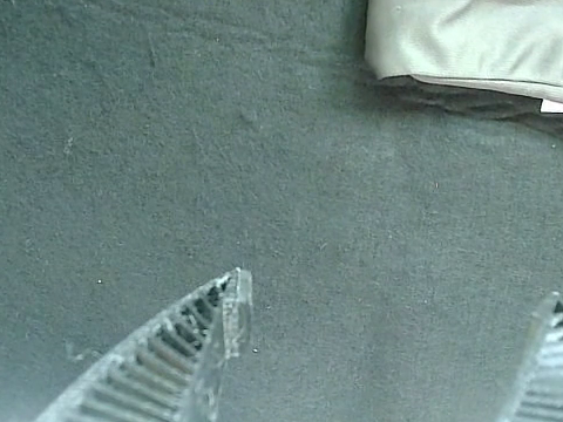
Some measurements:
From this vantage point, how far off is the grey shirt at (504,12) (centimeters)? 25.1cm
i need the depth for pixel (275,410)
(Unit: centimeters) 27.8cm
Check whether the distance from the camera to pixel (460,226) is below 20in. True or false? true
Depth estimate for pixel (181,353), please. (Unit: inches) 4.1in
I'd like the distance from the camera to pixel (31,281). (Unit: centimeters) 25.9cm
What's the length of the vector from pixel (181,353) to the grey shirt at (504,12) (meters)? 0.229m
